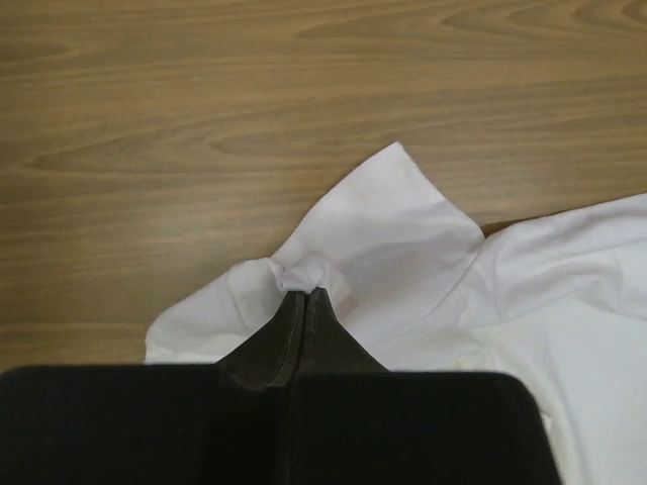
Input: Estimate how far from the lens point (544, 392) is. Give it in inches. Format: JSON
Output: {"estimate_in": 11}
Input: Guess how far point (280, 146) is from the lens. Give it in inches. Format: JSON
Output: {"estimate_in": 11}
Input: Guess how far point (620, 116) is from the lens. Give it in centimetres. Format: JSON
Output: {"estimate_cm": 28}
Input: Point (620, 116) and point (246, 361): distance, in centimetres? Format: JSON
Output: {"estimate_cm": 32}
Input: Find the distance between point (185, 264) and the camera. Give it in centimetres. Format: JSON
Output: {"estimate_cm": 27}
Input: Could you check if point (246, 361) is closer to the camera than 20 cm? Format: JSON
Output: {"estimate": true}
